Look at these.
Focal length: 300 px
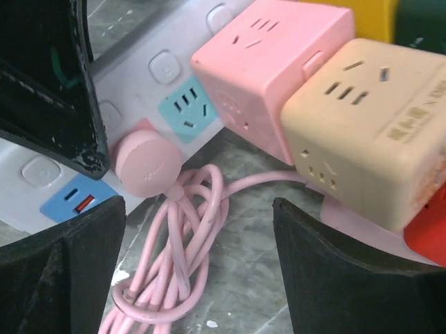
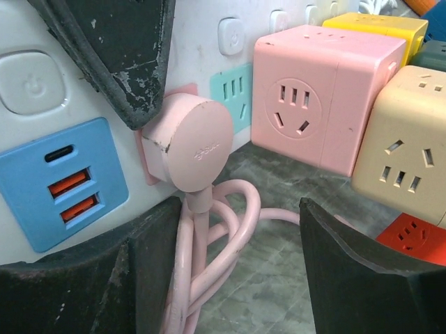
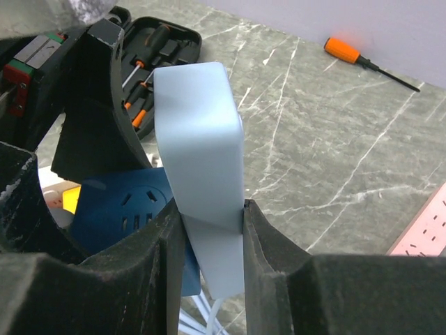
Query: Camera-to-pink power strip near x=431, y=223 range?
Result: 395 millimeters
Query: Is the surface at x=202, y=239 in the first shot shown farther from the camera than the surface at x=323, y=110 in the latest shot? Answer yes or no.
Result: no
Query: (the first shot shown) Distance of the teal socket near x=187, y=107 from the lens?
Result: 174 millimeters
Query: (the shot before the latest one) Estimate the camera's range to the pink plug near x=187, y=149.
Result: 107 millimeters
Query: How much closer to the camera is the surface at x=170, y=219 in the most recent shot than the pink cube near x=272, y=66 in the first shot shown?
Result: 22 millimeters
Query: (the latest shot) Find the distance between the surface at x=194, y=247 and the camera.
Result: 137 millimeters
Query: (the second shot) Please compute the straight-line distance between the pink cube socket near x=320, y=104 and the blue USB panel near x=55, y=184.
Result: 108 millimeters
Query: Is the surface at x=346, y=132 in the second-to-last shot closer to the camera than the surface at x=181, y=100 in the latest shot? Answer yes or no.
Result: no
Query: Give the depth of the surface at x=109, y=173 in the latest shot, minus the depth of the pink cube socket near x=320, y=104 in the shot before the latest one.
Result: 36 millimeters
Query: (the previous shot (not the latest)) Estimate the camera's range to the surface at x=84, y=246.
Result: 89 millimeters
